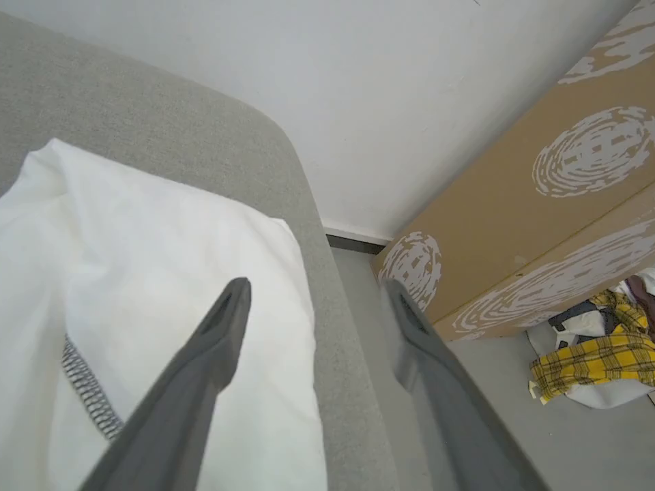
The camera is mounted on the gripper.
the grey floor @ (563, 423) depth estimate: 0.87 meters
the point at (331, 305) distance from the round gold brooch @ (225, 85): round gold brooch not found
